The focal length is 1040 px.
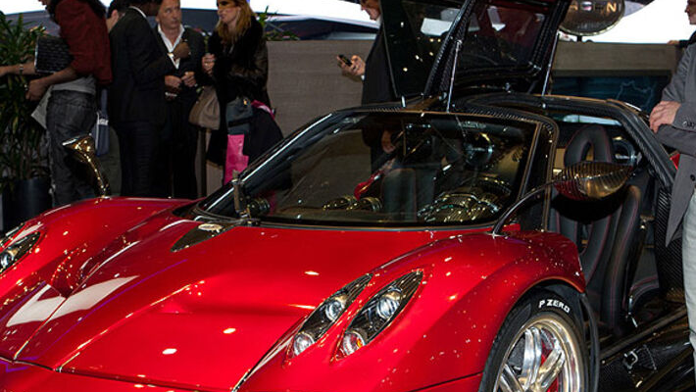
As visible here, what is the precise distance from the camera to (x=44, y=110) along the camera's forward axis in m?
7.07

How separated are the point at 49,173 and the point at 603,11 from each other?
450 cm

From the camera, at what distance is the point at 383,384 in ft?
7.90

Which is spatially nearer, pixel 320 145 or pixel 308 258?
pixel 308 258

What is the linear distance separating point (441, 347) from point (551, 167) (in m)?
1.11

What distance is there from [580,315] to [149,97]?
404 cm

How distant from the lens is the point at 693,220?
10.9 feet

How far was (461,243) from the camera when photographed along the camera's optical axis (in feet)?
9.50

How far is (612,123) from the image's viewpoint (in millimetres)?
4379

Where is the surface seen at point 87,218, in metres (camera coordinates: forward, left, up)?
(3.77, 0.93, -0.08)

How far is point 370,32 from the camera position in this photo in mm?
13623

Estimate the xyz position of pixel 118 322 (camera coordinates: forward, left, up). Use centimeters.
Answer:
(278, 61, -34)

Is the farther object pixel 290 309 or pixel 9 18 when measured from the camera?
pixel 9 18

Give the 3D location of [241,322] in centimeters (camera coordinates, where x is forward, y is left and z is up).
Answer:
(268, 27, -33)

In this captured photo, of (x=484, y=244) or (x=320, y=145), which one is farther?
(x=320, y=145)

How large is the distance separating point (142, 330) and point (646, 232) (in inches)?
83.0

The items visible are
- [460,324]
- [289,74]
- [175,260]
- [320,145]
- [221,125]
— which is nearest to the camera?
[460,324]

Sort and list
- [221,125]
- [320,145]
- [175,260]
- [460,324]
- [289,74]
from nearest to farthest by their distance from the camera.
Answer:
1. [460,324]
2. [175,260]
3. [320,145]
4. [221,125]
5. [289,74]

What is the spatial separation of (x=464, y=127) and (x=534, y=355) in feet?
3.22

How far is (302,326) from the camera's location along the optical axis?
2.60 m

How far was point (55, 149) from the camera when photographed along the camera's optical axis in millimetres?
6864

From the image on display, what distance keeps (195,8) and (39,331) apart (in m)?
10.8

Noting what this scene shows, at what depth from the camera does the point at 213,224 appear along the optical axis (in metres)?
3.44
